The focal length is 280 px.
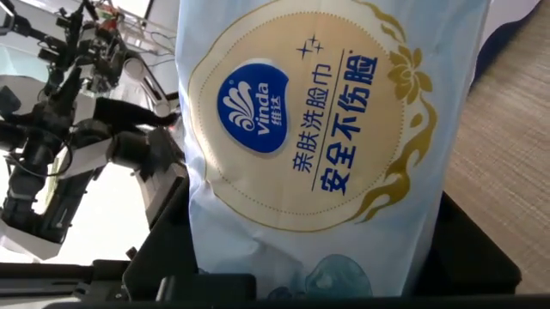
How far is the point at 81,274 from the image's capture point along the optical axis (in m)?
0.381

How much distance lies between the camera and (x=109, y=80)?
127.1cm

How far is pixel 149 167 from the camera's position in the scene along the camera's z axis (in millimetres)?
622

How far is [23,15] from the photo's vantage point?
1229mm

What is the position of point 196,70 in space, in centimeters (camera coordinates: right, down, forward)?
(-2.0, -2.2, 7.3)

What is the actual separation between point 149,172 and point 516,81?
0.624 metres

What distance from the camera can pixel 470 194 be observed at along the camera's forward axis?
0.825 ft

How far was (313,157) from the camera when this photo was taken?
68 mm

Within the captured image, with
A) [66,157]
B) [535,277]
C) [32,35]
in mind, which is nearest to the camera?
[535,277]

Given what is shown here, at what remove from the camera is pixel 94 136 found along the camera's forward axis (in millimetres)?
564

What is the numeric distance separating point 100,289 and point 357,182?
45.8 centimetres

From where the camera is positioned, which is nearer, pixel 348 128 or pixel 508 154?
pixel 348 128

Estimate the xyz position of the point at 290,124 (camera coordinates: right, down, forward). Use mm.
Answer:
(4, -7, 68)

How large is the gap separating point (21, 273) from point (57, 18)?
1.491m

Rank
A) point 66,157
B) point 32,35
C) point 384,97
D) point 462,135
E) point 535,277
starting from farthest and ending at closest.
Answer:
point 32,35, point 66,157, point 462,135, point 535,277, point 384,97

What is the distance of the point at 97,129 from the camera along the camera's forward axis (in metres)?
0.572

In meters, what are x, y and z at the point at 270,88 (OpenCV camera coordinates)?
(-0.001, -0.016, 0.069)

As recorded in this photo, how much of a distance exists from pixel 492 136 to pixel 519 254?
99 millimetres

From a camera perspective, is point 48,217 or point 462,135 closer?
point 462,135

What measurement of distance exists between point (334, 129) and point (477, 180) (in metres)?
0.250

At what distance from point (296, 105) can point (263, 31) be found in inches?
0.77

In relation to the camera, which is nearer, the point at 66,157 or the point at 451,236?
the point at 451,236

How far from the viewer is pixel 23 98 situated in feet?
1.648
